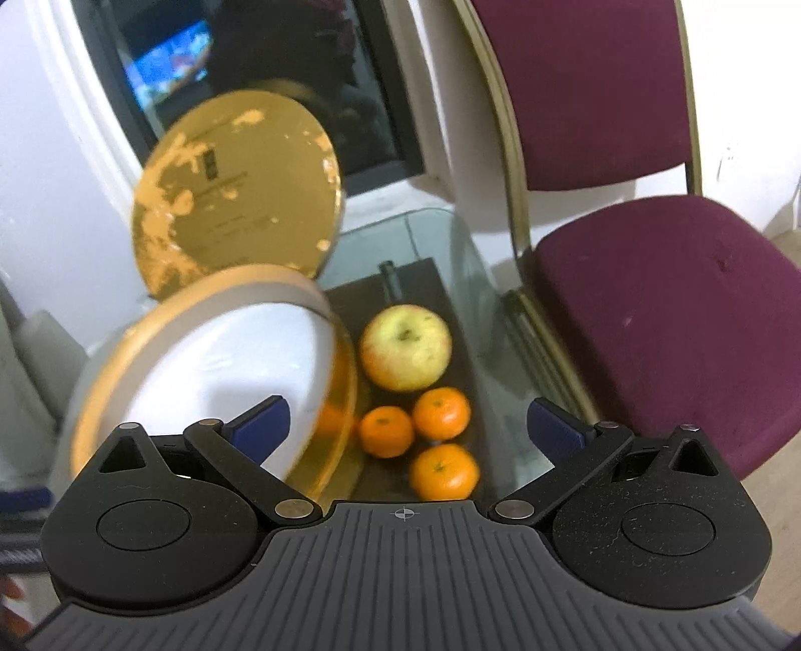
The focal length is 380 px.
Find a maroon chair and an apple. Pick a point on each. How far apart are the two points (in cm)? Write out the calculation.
Maroon chair: at (671, 301), depth ≈ 33.8 cm
Apple: at (406, 348), depth ≈ 30.9 cm
Offset across the image ≈ 29.3 cm
Depth offset = 33.8 - 30.9 = 2.9 cm
Straight-line distance = √(offset across the image² + depth offset²) = √(29.3² + 2.9²) = 29.4 cm
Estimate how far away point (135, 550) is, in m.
0.040
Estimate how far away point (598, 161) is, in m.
0.433
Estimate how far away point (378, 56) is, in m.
0.493
